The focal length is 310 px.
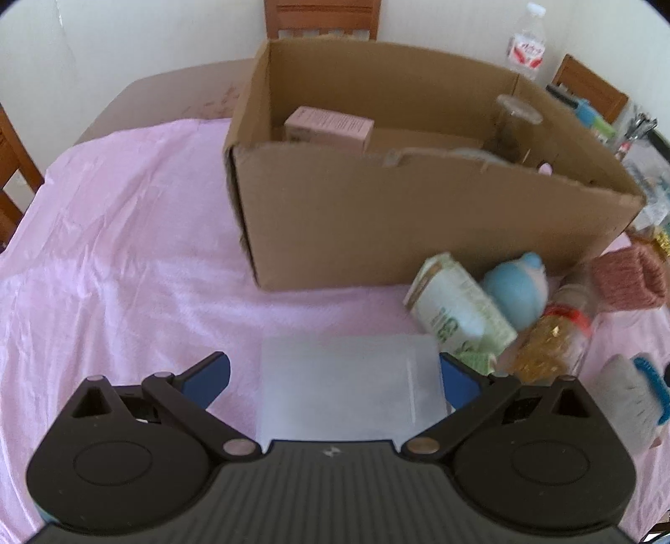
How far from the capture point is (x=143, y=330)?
17.0 cm

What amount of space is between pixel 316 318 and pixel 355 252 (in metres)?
0.049

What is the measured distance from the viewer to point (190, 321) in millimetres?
178

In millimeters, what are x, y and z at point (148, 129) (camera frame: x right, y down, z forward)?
(-227, -188, 305)

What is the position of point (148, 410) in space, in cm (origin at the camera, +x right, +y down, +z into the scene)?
(-5.8, 4.1, 8.0)

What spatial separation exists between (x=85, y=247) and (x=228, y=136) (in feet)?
0.600

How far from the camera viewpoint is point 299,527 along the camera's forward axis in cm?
3.8

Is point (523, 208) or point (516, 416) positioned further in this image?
point (523, 208)

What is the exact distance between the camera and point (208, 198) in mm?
238

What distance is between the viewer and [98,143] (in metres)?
0.295

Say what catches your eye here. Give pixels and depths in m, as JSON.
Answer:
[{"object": "cardboard box", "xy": [418, 218], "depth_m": 0.141}, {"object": "pink cloth", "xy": [117, 234], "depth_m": 0.208}, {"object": "green packet", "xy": [456, 309], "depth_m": 0.146}]

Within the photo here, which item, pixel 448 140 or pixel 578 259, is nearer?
pixel 578 259

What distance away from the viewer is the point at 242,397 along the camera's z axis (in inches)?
6.16

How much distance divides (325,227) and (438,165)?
0.191 feet

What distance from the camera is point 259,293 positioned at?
0.628 feet

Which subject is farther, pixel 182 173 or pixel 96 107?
pixel 96 107

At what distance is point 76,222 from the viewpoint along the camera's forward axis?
0.706ft

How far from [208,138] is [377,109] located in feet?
0.599
